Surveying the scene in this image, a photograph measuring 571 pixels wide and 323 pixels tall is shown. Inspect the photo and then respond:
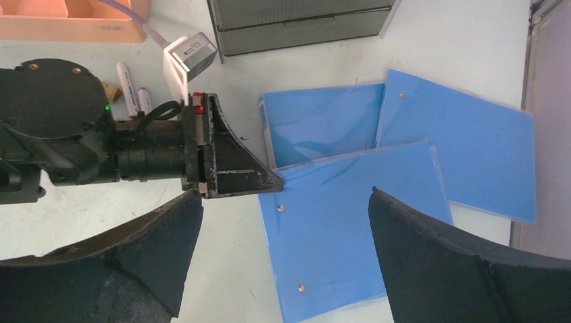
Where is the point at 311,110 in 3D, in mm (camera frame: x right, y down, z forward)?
(31, -69, 388)

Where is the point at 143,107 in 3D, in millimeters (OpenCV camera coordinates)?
(-190, -71, 379)

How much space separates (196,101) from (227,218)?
0.150m

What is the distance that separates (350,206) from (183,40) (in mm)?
243

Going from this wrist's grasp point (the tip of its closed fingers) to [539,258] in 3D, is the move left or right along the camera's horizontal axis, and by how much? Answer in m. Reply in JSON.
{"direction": "right", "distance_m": 0.060}

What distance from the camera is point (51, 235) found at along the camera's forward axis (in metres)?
0.330

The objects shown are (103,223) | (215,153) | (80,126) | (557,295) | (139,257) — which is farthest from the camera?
(103,223)

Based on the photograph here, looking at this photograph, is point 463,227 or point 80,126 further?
point 463,227

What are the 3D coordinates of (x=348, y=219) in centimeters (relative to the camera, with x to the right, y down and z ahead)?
(6.8, 6.5, 32.7)

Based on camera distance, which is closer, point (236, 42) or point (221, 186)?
point (221, 186)

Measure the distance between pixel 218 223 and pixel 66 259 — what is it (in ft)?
0.951

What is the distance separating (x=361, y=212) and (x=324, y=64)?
8.84 inches

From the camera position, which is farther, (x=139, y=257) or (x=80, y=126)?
(x=80, y=126)

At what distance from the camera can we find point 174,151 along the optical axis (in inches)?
10.10

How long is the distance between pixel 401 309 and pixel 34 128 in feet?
0.680

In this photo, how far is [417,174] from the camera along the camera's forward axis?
13.85 inches

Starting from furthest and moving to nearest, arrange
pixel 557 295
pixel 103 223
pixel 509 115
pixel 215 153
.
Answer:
1. pixel 509 115
2. pixel 103 223
3. pixel 215 153
4. pixel 557 295

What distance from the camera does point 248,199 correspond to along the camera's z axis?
1.171 ft

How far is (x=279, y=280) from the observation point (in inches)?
12.12

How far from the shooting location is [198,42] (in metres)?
0.274

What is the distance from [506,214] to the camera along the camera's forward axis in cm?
36.7

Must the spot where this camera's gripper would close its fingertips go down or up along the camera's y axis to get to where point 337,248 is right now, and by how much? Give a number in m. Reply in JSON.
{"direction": "down", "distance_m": 0.079}

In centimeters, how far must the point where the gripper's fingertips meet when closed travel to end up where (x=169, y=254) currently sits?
6.3

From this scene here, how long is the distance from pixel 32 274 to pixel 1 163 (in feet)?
0.724

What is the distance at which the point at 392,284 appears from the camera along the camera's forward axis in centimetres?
11.5

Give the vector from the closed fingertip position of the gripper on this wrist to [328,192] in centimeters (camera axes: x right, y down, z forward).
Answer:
(4.7, 1.8, 17.9)

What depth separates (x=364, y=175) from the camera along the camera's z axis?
1.114 feet
